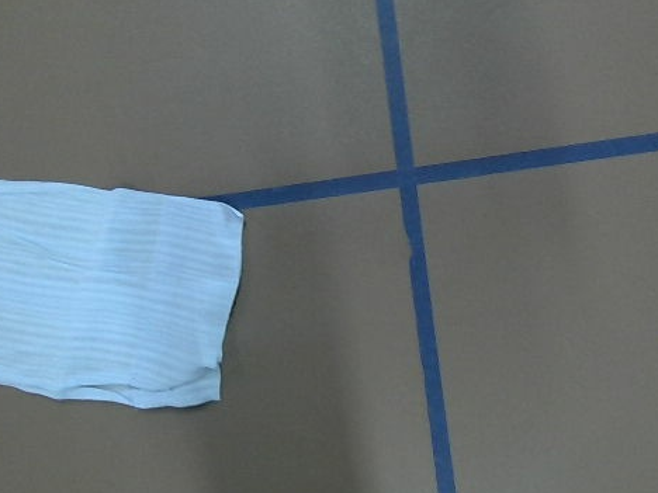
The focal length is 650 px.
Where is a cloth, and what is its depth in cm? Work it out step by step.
Location: (78, 291)
Edges: (70, 398), (91, 189)
Apparent size = sqrt((91 - 70)**2 + (398 - 189)**2) = 210 px
True size ~ 12.2 cm
Distance = focal length * true size / apparent size = 650 * 12.2 / 210 = 37.8 cm
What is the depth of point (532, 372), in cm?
35.9
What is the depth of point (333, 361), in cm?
36.7
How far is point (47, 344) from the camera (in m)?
0.375
